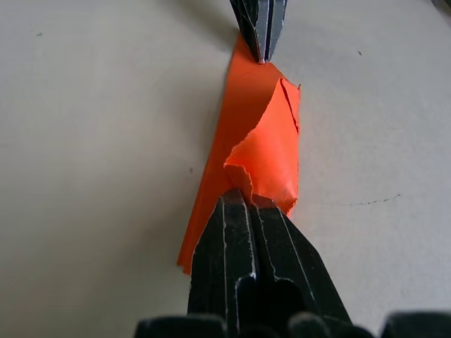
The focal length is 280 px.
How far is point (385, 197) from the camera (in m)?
0.131
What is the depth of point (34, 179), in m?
0.088
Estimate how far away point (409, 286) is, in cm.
11.0
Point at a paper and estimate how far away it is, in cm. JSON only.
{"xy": [252, 158], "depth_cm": 10.1}
